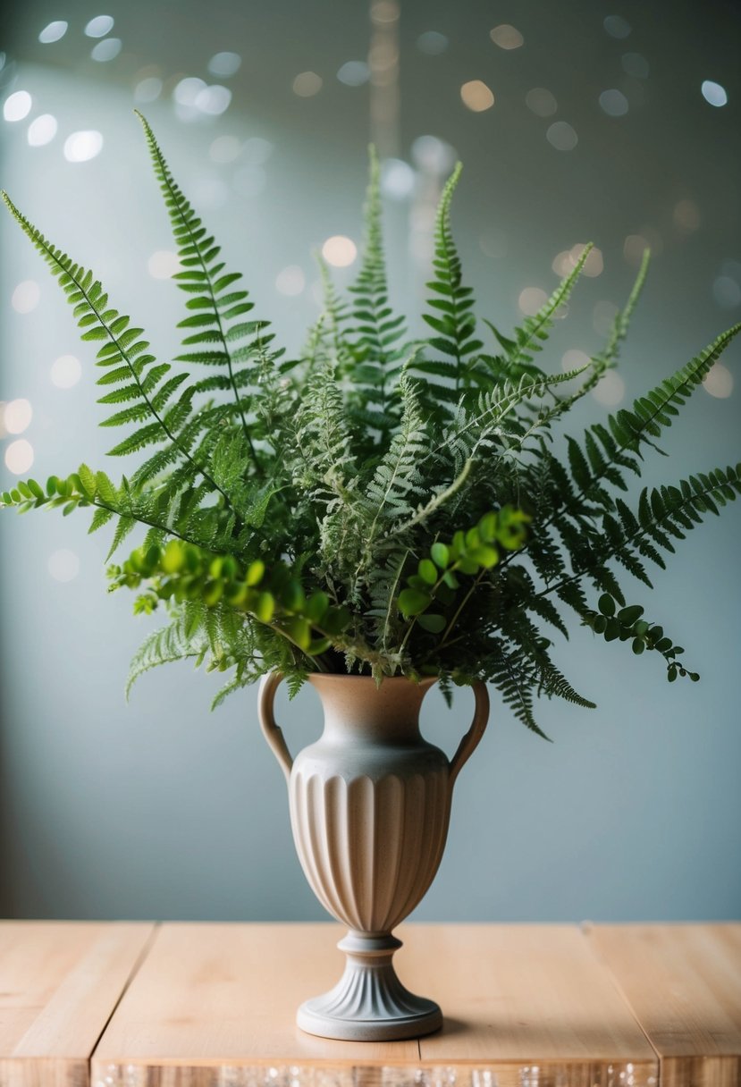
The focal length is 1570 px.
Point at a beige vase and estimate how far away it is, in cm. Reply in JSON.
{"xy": [371, 837], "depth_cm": 116.2}
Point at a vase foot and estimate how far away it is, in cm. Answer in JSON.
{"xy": [369, 998], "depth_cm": 120.1}
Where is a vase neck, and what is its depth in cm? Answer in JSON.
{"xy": [371, 708], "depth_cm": 118.4}
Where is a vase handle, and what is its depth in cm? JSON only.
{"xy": [472, 731], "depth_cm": 121.5}
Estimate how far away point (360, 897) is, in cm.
117.5
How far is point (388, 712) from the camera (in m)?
1.187
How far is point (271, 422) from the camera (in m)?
1.206
